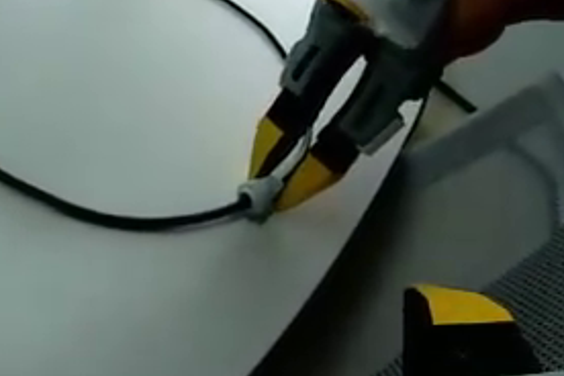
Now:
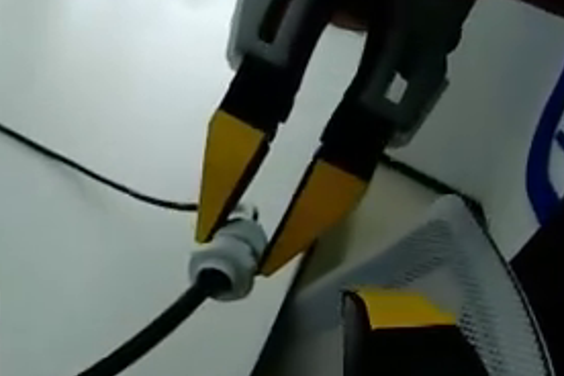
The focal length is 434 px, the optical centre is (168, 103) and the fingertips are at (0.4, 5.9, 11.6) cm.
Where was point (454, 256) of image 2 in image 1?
[551, 117]
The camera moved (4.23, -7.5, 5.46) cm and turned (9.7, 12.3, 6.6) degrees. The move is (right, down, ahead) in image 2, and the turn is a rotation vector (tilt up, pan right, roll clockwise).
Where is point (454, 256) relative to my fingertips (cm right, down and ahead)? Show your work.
In image 1: (551, 117)
Lens distortion: too large to triangulate
Depth: about 22.4 cm
Right of the camera: about 18.6 cm
Down from the camera: about 10.0 cm
From the fingertips = (right, down, depth) - fingertips = (18.6, 10.0, 22.4) - (0.4, 5.9, 11.6) = (18.2, 4.1, 10.8) cm
Between the fingers? no
